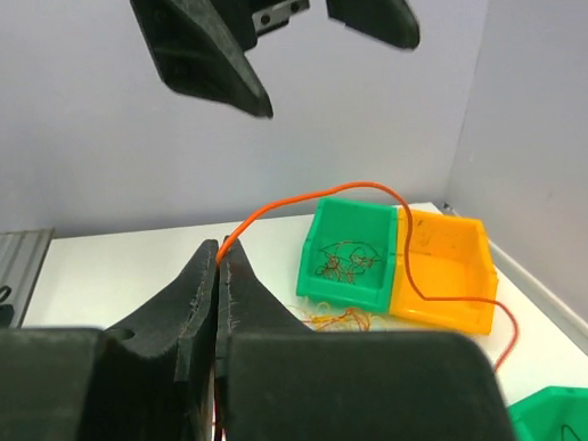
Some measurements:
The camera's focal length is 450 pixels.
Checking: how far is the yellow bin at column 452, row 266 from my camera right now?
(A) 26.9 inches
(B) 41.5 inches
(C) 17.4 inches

A

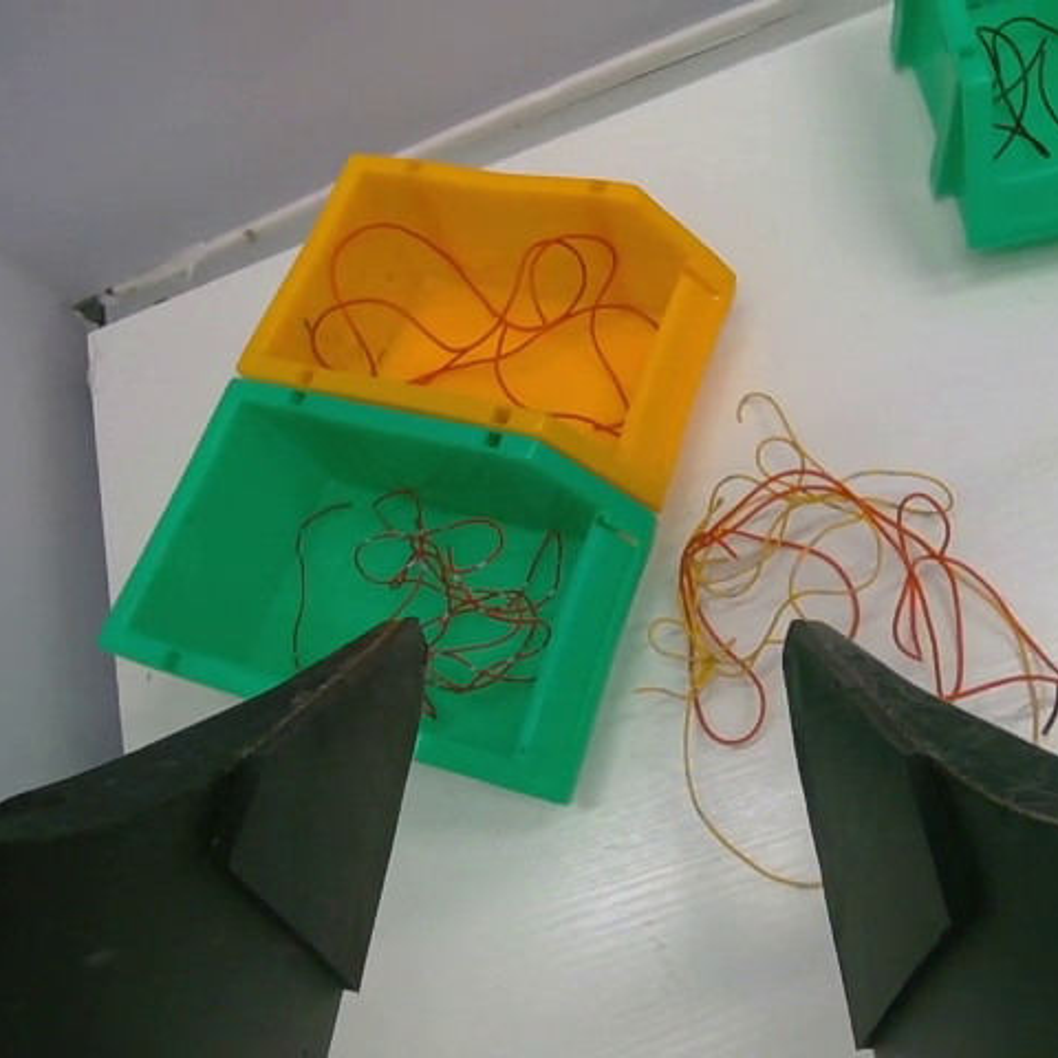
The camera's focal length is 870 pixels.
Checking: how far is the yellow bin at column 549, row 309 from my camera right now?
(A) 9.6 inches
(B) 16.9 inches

B

